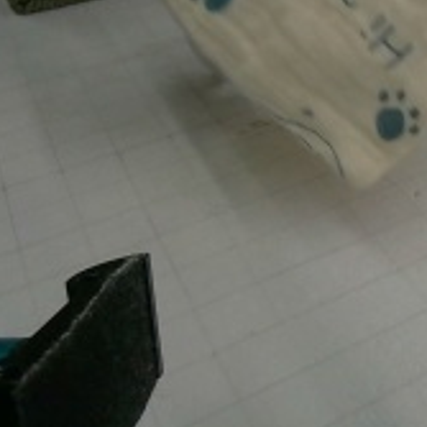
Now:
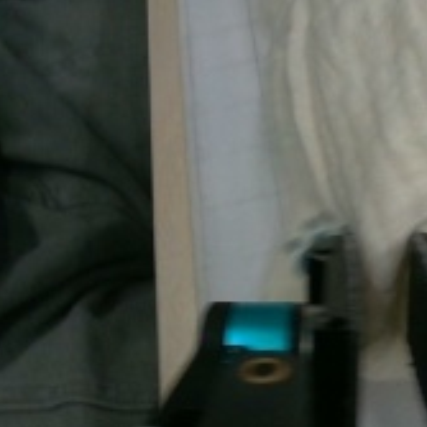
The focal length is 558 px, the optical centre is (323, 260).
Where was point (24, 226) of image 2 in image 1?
out of view
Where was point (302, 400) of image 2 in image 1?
on the gripper
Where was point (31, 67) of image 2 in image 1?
out of view
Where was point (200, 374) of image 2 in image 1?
on the gripper
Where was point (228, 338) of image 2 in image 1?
on the gripper
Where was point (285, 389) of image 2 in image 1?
on the gripper
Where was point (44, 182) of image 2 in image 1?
out of view
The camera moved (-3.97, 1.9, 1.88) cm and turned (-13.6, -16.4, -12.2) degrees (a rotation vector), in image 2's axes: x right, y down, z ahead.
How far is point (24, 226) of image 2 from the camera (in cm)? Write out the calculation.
In image 1: out of view, so can't triangulate
Depth by eye ≈ 27.3 cm
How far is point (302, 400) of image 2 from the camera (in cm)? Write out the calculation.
In image 1: it moves with the camera, so can't triangulate
Depth by eye ≈ 6.3 cm
